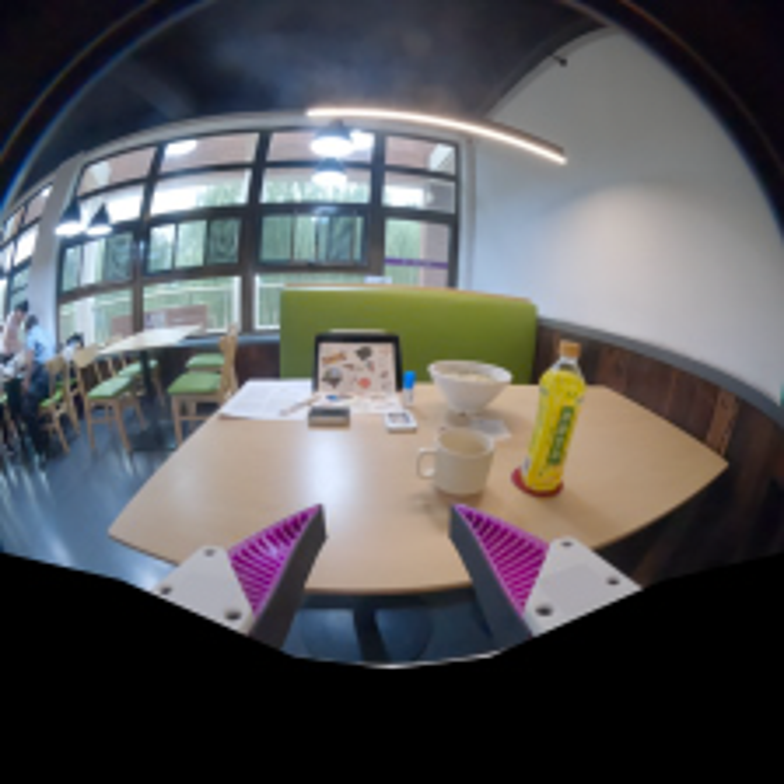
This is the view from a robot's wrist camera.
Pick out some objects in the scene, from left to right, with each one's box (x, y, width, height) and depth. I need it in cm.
wooden chair: [168, 332, 70, 112], 172.5 cm
wooden chair: [186, 322, 52, 70], 234.0 cm
green bench: [280, 284, 256, 101], 143.6 cm
pendant lamp: [312, 119, 42, 39], 151.9 cm
pendant lamp: [312, 158, 34, 28], 206.3 cm
white mug: [416, 430, 78, 67], 39.0 cm
white bowl: [427, 360, 84, 53], 68.1 cm
yellow drink bottle: [514, 340, 70, 157], 37.1 cm

